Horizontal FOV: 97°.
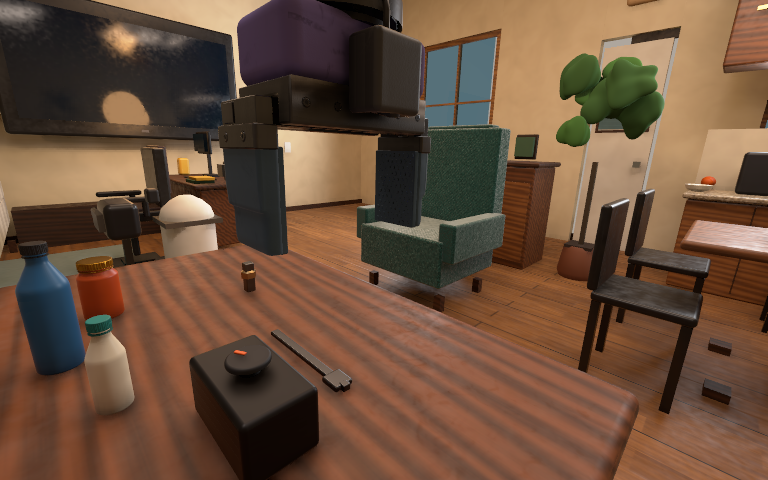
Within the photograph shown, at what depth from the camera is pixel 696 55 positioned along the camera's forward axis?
3.614 m

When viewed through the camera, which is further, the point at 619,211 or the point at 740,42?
the point at 740,42

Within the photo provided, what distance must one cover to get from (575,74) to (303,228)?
3866 mm

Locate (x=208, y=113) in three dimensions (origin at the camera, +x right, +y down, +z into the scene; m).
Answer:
(-2.519, -1.816, 4.880)

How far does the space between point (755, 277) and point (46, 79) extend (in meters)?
7.114

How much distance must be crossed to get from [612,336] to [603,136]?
3.092 meters

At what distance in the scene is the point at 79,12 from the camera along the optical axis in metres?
3.777

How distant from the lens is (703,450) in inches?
55.79

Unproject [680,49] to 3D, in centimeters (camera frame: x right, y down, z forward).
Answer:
(322.0, -206.9, 369.3)

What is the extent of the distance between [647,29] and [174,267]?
17.102 feet

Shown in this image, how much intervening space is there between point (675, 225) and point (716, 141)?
1048mm

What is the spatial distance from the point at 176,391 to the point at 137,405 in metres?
0.051

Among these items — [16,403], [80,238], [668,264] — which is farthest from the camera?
[80,238]

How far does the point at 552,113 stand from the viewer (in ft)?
15.389

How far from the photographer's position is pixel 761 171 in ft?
9.337

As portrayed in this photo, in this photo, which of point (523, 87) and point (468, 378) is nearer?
point (468, 378)

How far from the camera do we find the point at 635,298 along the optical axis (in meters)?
1.679

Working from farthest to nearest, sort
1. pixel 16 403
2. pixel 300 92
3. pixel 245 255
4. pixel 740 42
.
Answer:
pixel 740 42 → pixel 245 255 → pixel 16 403 → pixel 300 92

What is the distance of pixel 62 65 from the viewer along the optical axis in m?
3.765

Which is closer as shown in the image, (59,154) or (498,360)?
(498,360)

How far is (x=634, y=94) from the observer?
2.759 meters

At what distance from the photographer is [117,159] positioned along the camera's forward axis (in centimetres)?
459.2

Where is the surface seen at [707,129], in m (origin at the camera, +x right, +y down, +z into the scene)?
(3.469, -1.185, 3.647)
